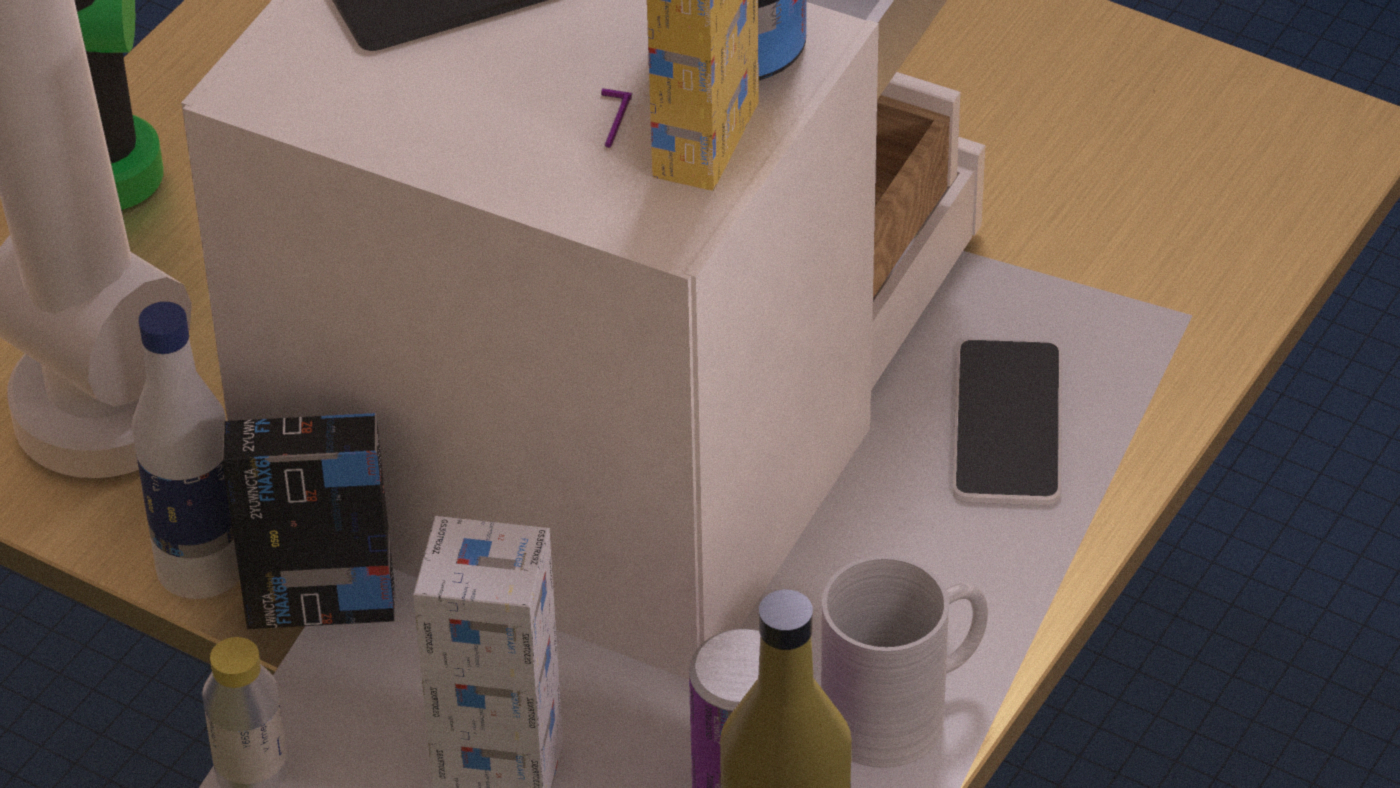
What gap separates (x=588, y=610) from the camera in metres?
2.596

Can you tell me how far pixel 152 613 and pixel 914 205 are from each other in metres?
0.580

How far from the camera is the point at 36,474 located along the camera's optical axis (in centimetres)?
273.3

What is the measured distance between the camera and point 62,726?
132.21 inches

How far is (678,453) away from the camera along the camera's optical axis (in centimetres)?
244.5

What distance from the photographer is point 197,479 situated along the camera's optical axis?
257.2cm

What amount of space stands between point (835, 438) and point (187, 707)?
0.892 metres

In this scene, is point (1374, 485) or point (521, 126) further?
point (1374, 485)

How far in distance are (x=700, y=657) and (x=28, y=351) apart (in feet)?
1.783

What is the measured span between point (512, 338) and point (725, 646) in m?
0.229

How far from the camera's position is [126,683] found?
3390mm

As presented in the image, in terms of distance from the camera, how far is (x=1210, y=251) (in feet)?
9.409

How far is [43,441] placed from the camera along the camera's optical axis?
2.712 metres

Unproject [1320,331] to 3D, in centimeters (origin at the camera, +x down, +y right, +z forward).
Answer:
(-5.7, 56.6, 366.1)

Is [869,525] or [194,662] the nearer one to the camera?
[869,525]

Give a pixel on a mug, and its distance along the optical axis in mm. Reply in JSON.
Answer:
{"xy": [892, 655], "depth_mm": 2464}

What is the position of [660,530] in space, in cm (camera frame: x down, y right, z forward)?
(8.5, -2.5, 250.5)
